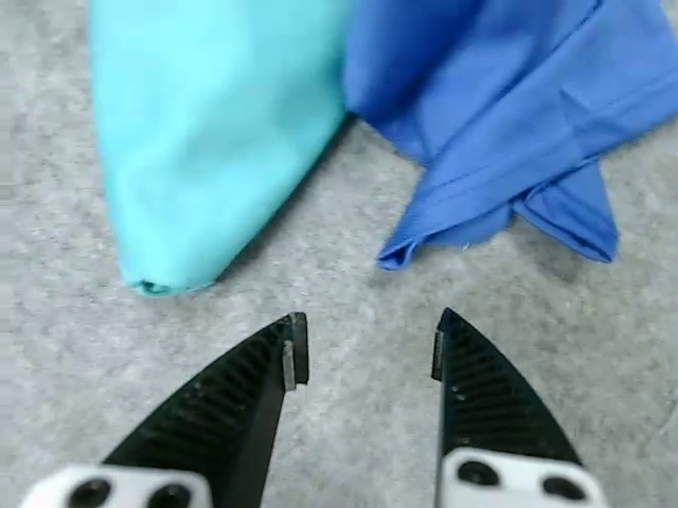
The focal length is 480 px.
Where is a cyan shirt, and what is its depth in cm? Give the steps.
Position in the image: (202, 138)
Edges: (99, 147), (323, 147)
Apparent size = 323 - 99 = 224 px
Real size: about 8.2 cm
Depth = focal length * real size / apparent size = 480 * 8.2 / 224 = 17.6 cm
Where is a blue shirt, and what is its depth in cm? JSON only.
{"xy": [497, 116], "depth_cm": 17.5}
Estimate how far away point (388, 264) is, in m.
0.192
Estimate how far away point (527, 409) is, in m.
0.094
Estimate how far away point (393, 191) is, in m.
0.207
